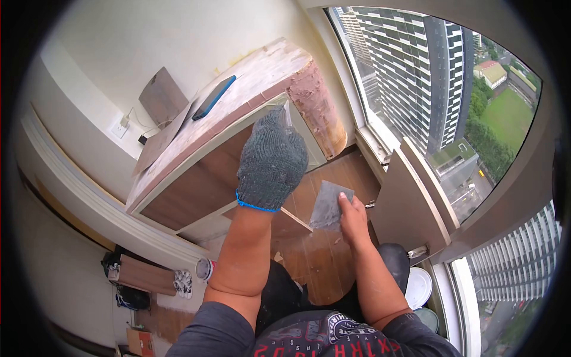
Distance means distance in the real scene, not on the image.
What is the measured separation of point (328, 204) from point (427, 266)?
50.3 centimetres

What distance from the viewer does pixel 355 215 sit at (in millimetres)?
366

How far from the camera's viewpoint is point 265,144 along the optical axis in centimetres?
22.3

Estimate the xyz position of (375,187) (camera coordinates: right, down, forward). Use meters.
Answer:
(0.502, 0.045, 0.974)

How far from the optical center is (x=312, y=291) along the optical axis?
82.6 centimetres

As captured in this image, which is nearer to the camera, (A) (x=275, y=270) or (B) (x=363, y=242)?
(B) (x=363, y=242)

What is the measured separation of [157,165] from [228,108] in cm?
31.0

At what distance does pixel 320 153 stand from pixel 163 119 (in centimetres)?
73.6

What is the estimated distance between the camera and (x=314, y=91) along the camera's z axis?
1.066ft

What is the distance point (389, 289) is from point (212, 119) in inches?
21.04

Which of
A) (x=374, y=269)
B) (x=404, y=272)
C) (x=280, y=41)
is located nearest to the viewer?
(x=374, y=269)

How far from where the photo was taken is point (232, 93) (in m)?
0.39

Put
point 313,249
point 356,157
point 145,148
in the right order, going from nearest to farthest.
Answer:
point 145,148
point 313,249
point 356,157

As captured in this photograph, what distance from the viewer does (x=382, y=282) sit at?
0.31m

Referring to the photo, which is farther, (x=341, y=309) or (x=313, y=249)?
(x=313, y=249)

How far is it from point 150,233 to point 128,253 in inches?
23.84

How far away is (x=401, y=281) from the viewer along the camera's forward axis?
1.140 ft

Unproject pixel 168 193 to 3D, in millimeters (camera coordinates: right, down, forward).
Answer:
(-358, 39, 452)

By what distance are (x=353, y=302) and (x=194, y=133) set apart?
617 mm

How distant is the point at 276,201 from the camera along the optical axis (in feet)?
0.75

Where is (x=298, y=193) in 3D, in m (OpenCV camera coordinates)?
(0.058, 0.084, 1.171)

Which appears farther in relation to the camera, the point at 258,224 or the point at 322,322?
the point at 322,322

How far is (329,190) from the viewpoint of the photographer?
0.45 meters
